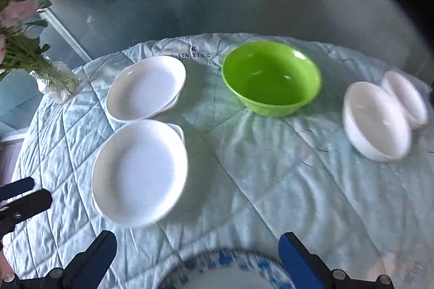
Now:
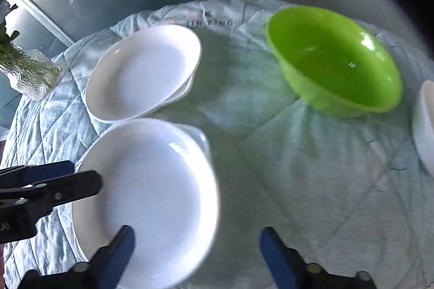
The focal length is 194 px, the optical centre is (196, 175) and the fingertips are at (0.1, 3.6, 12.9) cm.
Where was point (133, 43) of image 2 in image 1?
[140, 68]
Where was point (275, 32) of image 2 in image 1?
[227, 67]
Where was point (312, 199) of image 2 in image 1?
[250, 169]
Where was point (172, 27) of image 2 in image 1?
[168, 58]
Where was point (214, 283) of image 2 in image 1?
[184, 222]
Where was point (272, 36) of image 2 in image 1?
[225, 70]
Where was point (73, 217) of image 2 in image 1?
[93, 184]
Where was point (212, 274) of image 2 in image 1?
[183, 218]
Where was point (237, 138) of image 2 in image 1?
[203, 132]
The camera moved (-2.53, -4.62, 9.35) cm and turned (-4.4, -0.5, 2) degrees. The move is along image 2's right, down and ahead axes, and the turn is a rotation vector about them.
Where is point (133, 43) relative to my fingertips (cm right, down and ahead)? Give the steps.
In image 1: (140, 68)
Lens distortion: too large to triangulate
Depth ≈ 21.0 cm
Right of the camera ≈ -8.7 cm
Down from the camera ≈ -18.0 cm
Offset = (right, down, depth) - fingertips = (-8.7, -18.0, 21.0) - (0.1, 3.6, 12.9) = (-8.8, -21.6, 8.1) cm
Would closing now pinch that exact spot? no
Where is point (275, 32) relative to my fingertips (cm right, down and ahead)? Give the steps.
In image 1: (227, 67)
Lens distortion: too large to triangulate
Depth ≈ 11.9 cm
Right of the camera ≈ 6.6 cm
Down from the camera ≈ -11.9 cm
Offset = (right, down, depth) - fingertips = (6.6, -11.9, 11.9) - (0.1, 3.6, 12.9) = (6.5, -15.5, -1.0) cm
Would closing now pinch that exact spot? no
